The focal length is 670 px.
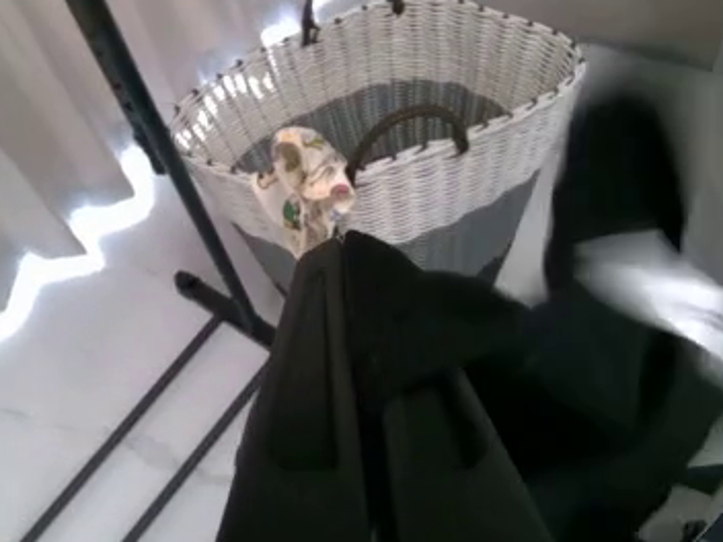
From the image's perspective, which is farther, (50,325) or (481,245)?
(50,325)

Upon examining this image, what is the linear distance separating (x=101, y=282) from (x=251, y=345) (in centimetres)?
36.0

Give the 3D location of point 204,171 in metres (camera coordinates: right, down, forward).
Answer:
(-0.194, -0.122, 0.810)

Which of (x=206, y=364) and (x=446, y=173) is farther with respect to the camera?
(x=206, y=364)

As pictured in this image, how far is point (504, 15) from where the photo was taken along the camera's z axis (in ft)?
2.913

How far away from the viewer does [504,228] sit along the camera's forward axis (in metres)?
0.966

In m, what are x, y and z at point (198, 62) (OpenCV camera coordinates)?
(-0.365, -0.466, 1.466)

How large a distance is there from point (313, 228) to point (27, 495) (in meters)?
0.724

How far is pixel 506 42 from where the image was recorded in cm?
90.9

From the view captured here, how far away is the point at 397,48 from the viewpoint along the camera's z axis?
988mm

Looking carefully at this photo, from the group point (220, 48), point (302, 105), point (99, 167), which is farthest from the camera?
point (220, 48)

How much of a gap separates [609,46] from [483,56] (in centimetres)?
65.7

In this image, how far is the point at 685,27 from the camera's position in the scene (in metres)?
1.371

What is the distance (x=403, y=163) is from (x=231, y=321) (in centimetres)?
55.8

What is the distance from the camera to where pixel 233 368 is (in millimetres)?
1137

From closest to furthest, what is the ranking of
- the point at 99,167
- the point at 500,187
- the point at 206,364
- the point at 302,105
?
the point at 500,187 < the point at 302,105 < the point at 206,364 < the point at 99,167

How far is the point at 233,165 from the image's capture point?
98.2cm

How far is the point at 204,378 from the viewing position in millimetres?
1133

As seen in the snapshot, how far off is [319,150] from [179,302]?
0.657m

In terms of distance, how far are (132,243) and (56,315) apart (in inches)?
8.16

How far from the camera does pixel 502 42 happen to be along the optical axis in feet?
2.995

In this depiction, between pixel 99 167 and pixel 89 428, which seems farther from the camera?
pixel 99 167

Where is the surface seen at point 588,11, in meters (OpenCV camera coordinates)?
(0.470, -0.541, 1.447)
